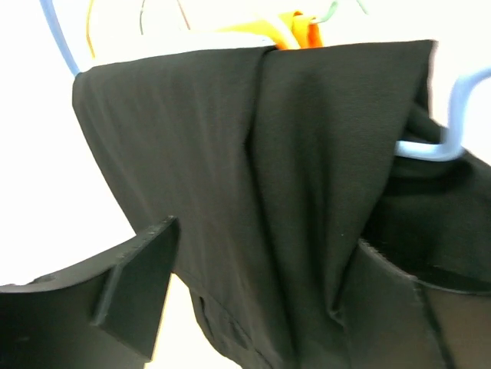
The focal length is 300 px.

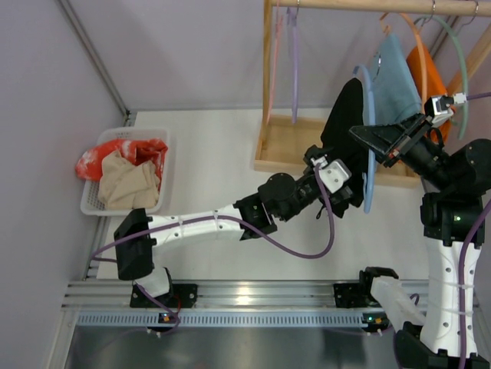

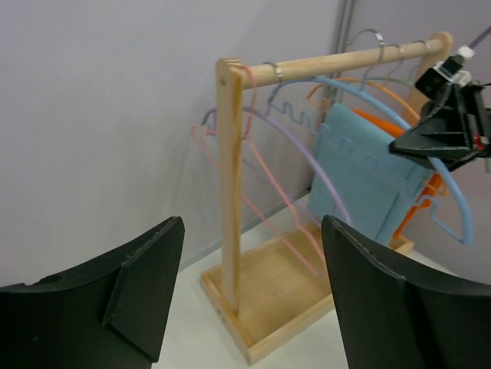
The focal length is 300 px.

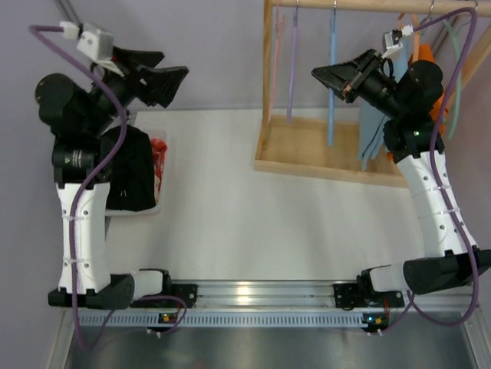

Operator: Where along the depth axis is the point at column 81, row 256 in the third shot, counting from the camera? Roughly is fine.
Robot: 24 inches
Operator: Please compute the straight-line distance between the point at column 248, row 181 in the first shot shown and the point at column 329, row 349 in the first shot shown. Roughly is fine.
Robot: 3 inches
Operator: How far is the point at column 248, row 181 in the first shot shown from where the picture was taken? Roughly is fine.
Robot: 5 inches
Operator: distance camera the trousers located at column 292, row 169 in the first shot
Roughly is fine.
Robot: 4 inches
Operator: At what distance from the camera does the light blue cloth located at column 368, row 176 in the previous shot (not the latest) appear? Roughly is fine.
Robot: 26 inches
